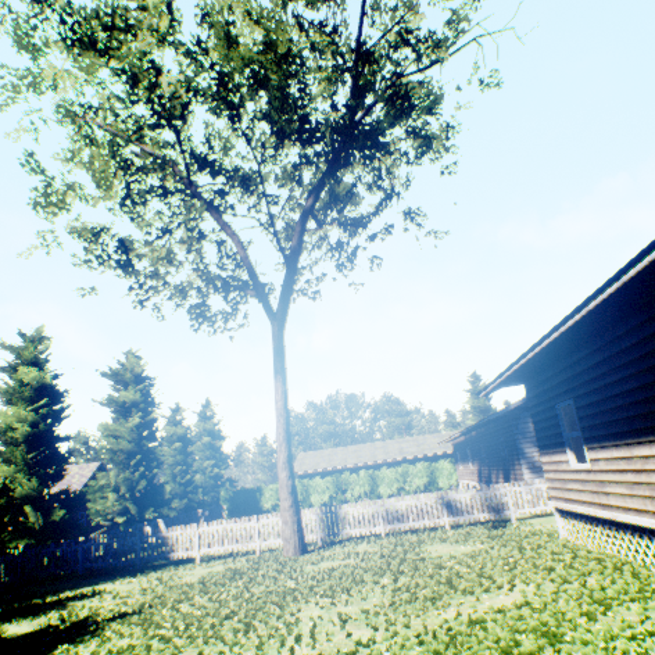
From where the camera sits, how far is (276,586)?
1051 cm

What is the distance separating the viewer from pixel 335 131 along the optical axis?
17.3m

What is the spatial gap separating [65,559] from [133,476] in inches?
499

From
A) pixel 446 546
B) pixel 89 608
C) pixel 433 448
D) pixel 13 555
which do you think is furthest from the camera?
pixel 433 448

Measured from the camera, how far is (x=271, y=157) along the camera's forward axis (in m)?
18.2

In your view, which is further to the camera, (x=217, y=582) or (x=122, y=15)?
(x=122, y=15)

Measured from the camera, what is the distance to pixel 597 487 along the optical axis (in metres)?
9.16

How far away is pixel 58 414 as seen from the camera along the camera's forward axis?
2408 cm

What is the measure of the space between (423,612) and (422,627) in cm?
55

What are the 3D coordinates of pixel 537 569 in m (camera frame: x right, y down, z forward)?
(4.42, 5.12, 8.72)

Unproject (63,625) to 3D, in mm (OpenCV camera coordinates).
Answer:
(-6109, 6919, 9769)

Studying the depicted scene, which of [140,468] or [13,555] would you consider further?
[140,468]

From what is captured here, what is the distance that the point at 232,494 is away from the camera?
1705 inches

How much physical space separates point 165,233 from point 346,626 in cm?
1344

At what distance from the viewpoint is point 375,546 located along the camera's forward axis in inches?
576

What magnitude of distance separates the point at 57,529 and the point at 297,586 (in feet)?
60.4

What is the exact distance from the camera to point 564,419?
10700 mm

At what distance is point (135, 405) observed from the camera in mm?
32317

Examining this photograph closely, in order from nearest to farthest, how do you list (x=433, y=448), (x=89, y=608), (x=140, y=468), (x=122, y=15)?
1. (x=89, y=608)
2. (x=122, y=15)
3. (x=140, y=468)
4. (x=433, y=448)

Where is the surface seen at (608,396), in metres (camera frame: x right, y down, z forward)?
(5.45, 1.37, 8.35)

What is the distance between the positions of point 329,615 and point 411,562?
165 inches

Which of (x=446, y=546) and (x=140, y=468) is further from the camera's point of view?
(x=140, y=468)

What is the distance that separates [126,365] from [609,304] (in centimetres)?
3277
